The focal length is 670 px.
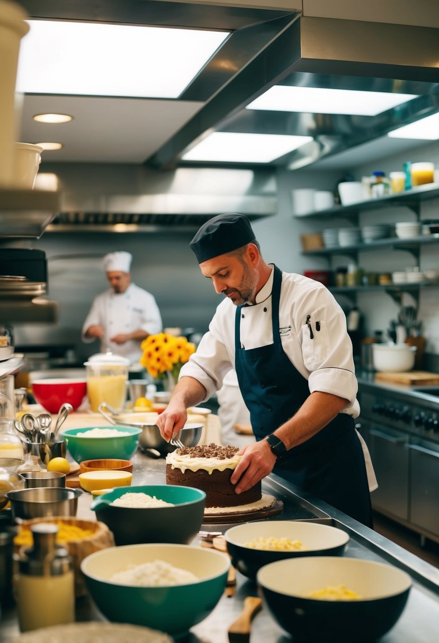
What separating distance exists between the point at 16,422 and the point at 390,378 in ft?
10.6

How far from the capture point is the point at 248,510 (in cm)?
179

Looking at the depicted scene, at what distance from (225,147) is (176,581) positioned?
128 inches

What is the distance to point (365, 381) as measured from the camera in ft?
16.5

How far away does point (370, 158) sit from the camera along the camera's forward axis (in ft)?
21.0

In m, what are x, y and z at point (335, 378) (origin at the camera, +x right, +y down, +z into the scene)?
(0.37, 0.18, 2.14)

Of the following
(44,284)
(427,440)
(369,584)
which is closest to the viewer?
(369,584)

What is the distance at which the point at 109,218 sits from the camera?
612 cm

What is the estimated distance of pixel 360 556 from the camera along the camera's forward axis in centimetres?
148

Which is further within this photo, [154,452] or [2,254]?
[154,452]

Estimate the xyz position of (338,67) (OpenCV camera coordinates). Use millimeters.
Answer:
(395, -846, 2248)

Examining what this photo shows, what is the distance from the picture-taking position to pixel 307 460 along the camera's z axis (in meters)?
2.32

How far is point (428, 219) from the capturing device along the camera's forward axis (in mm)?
5277

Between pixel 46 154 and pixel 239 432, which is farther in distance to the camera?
pixel 46 154

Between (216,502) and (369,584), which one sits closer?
(369,584)

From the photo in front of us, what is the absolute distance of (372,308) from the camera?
6.54 meters

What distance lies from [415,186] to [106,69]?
299 cm

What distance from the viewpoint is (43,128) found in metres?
4.16

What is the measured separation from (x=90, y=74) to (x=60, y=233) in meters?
3.91

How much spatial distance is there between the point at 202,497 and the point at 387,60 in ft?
5.30

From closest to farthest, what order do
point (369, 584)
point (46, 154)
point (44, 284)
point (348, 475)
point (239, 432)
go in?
point (369, 584), point (44, 284), point (348, 475), point (239, 432), point (46, 154)

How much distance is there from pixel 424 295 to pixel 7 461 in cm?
432

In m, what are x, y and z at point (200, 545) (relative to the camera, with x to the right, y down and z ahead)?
(-0.04, 0.51, 1.52)
